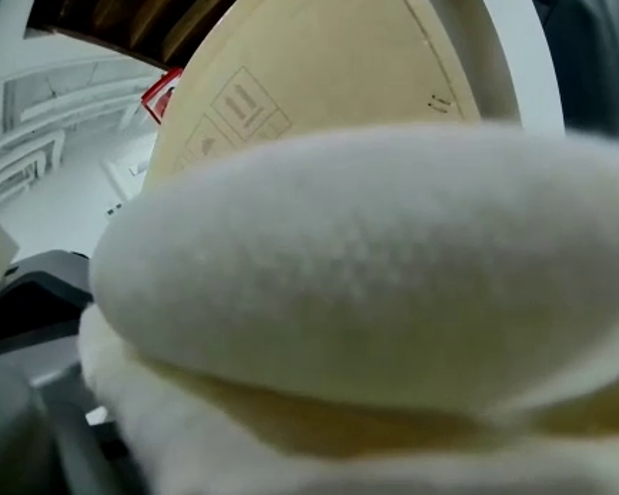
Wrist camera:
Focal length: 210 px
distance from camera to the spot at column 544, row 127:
22 cm
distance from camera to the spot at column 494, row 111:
32 cm
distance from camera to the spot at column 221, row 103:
19 cm
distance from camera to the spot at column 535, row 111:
22 cm
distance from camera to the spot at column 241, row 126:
20 cm
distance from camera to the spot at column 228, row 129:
20 cm
